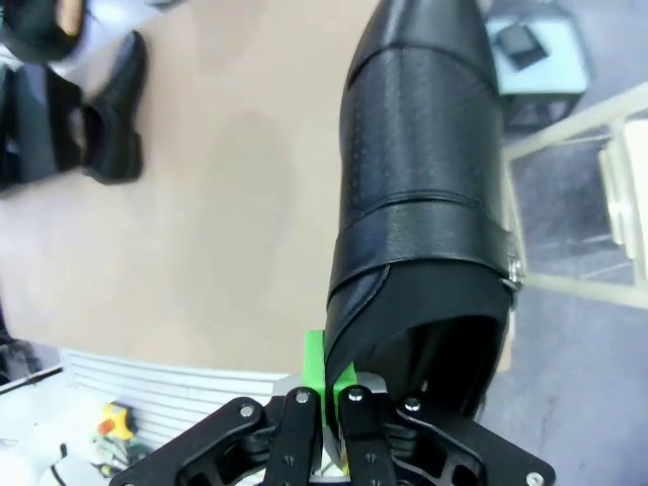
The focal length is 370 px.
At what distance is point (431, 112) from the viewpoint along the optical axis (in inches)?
4.76

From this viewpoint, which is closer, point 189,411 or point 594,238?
point 189,411

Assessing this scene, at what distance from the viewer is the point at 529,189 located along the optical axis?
3.573 ft

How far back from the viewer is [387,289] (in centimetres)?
10.8

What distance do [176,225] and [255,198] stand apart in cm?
13.8

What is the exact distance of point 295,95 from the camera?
43.9 centimetres

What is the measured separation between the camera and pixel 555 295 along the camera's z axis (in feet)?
3.634

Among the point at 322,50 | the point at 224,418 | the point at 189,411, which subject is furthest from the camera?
the point at 189,411

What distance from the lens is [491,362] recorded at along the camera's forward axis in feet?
0.386

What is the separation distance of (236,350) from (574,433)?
1422 mm

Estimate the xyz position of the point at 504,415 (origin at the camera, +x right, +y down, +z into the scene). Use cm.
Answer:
(69.4, 63.8, 119.7)

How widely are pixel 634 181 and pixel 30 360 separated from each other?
11.876 ft

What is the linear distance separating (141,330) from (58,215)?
0.313 meters

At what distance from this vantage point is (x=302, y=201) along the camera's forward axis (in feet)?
1.481

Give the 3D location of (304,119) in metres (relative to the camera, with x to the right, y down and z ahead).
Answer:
(-0.025, -0.161, 0.439)

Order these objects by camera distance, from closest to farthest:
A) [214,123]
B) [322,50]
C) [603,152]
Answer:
[322,50] → [214,123] → [603,152]

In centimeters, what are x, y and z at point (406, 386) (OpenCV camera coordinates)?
(3.6, 6.0, 15.1)

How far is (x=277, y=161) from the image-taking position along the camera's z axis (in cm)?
45.5

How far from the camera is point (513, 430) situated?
1.190 metres

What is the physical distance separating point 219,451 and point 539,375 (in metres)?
1.402

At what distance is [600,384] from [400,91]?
4.984 ft

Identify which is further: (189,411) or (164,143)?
(189,411)
